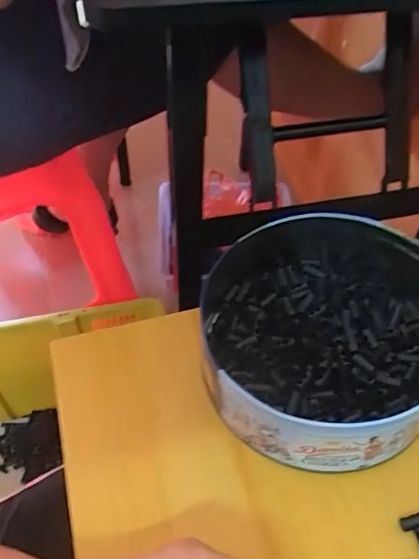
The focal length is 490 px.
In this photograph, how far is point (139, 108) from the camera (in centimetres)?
64.5

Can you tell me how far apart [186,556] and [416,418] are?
16.2cm

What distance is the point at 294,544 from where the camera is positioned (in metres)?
0.31

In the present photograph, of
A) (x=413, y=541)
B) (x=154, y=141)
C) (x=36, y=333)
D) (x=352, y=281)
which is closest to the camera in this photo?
(x=413, y=541)

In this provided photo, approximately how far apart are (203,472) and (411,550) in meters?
0.15

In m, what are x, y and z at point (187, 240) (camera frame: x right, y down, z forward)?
(-0.042, -0.076, 0.980)

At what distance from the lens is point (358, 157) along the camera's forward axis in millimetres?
1099

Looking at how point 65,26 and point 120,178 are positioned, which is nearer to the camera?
point 65,26

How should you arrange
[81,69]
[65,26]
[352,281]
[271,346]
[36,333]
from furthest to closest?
[36,333]
[81,69]
[65,26]
[352,281]
[271,346]

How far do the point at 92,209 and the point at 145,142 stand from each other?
1.605ft

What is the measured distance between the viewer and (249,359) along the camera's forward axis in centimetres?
37.5

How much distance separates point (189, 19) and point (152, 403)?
28.8cm

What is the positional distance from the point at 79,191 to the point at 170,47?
38.3 cm

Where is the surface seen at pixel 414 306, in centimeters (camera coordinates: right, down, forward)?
(17.2, 2.3, 40.5)

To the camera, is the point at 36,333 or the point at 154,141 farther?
the point at 154,141

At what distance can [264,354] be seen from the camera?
1.234ft

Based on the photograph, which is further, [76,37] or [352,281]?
[76,37]

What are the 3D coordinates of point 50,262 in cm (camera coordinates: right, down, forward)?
(-40.6, -4.1, 128.3)

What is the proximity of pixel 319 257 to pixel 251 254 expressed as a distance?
65 mm

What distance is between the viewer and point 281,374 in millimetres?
364

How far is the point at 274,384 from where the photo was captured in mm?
358

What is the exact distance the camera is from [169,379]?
0.39 meters

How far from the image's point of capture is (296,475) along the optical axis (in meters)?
0.34
